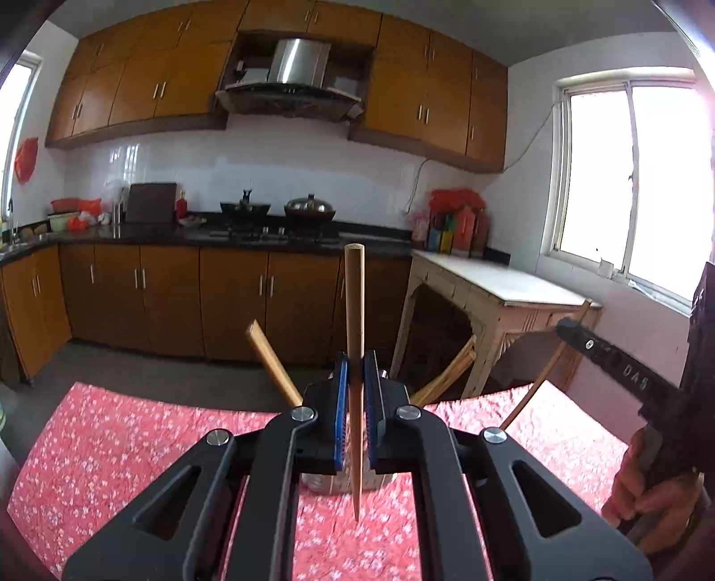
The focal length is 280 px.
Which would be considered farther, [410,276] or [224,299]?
[410,276]

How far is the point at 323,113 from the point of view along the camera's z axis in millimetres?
1502

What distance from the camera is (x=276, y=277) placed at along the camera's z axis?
4.478 ft

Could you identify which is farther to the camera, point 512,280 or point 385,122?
point 385,122

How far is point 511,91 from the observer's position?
57.66 inches

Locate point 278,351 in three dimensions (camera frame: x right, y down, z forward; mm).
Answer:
(-449, 349, 1506)

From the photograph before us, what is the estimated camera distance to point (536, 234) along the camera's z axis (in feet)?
4.747

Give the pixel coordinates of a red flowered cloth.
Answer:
(134, 442)

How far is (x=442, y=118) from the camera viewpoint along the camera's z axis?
4.839 ft

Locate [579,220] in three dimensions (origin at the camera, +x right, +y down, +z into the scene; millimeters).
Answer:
(1347, -423, 1226)

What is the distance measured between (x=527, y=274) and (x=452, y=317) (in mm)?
662

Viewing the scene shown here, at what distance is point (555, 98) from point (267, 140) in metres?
1.984

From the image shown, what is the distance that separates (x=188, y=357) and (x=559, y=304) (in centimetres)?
191.4

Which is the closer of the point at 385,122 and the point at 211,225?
the point at 385,122

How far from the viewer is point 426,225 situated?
1949mm

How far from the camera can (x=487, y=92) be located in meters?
1.468

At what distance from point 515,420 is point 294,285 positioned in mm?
1178

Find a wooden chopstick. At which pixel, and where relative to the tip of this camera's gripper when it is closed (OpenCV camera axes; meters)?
(355, 313), offset (0.000, -0.026, -0.027)

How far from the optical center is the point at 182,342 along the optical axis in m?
1.340
